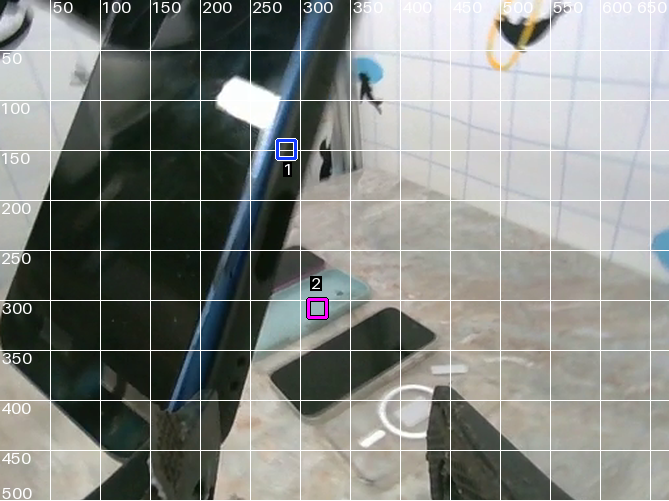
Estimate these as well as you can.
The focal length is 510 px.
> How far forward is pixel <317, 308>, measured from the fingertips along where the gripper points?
About 37.6 cm
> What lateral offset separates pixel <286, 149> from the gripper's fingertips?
Left: 0.8 cm
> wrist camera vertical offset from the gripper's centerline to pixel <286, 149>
Up: 4.4 cm
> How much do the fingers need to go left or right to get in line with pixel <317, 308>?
Left: 0.5 cm
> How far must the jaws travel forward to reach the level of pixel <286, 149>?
About 2.2 cm
